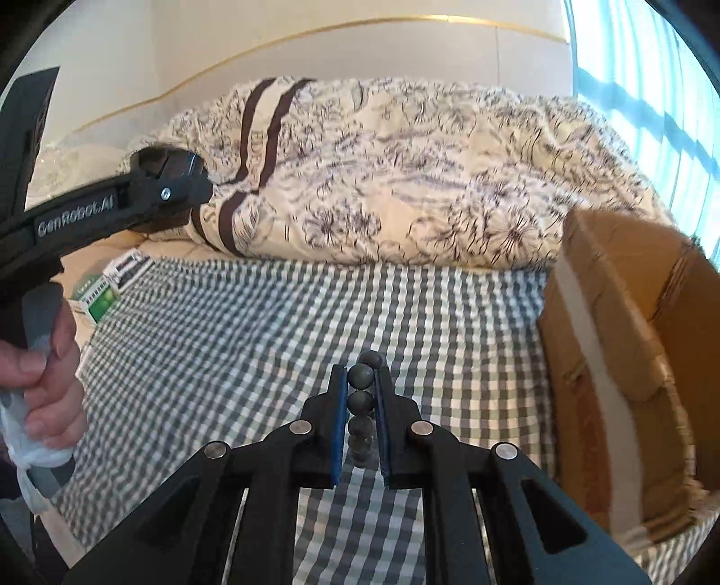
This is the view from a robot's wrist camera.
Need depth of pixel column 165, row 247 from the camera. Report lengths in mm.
It's roughly 611 millimeters from the lens.
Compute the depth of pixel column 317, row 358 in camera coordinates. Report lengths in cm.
Close to 30.2 centimeters.
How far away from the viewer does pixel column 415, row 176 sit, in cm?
The camera is 41.5 centimeters from pixel column 415, row 176.
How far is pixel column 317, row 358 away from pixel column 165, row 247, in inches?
Close to 23.9 inches.
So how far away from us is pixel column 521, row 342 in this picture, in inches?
Roughly 10.6 inches from the viewpoint.
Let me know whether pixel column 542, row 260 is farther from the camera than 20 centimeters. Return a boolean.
True
